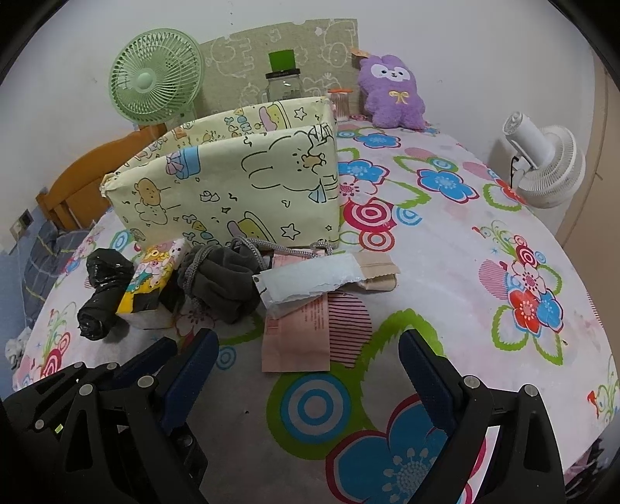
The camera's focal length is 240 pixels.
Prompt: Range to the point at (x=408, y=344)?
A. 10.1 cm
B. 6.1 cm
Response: A

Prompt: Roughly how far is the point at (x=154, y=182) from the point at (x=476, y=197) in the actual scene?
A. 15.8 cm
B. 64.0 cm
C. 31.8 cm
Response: C

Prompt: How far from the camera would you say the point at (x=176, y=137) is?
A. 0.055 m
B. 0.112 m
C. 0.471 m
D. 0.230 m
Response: D

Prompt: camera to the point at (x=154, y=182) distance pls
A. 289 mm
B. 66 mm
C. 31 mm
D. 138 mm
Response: D

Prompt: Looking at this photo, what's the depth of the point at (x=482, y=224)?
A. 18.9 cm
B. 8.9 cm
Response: A

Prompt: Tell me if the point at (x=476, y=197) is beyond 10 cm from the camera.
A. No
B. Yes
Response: B

